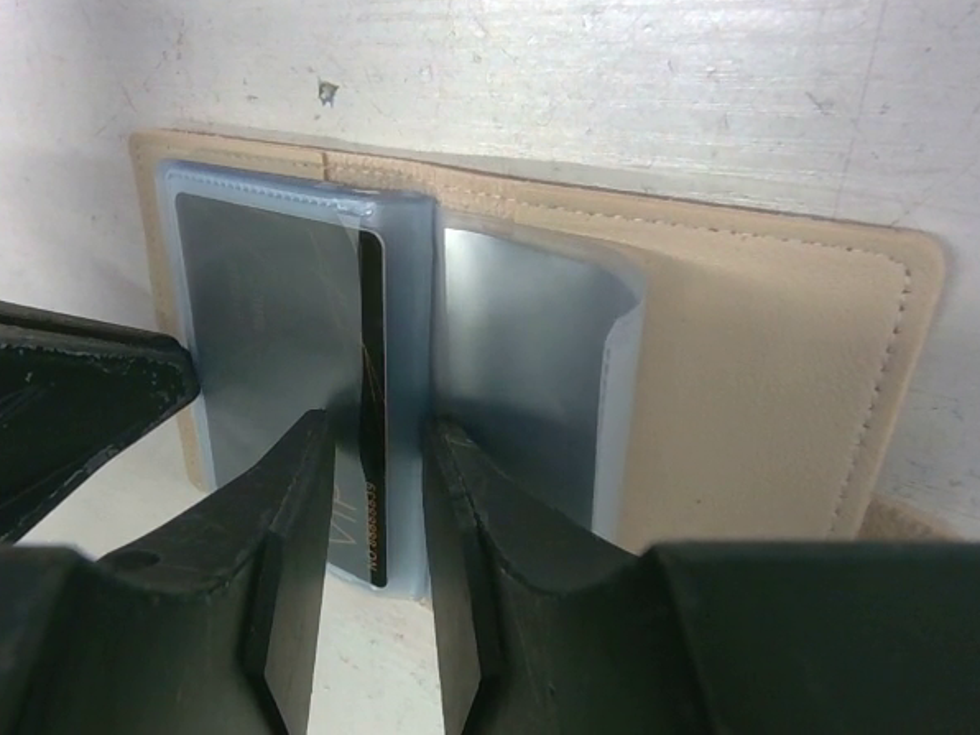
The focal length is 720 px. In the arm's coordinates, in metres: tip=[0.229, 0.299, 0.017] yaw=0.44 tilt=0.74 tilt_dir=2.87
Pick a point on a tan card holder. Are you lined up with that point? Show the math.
Tan card holder: pixel (790, 298)
Spot straight below the gripper: (376, 426)
Error right in the image ≈ 0.068 m
Error up in the image ≈ 0.040 m
Image right, in the arm's axes = (cos(yaw), sin(yaw)) = (cos(0.44), sin(0.44)) = (0.905, 0.426)
Image up, in the arm's axes = (-sin(yaw), cos(yaw)) = (-0.426, 0.905)
Move = error right · image right + error up · image up = 0.068 · (0.905, 0.426) + 0.040 · (-0.426, 0.905) = (0.045, 0.065) m
New position = tip + move = (0.229, 0.299) + (0.045, 0.065) = (0.274, 0.364) m
Distance to move = √(0.045² + 0.065²) = 0.079 m
Lined up (within 0.02 m)? 0.079 ≥ 0.02, so no
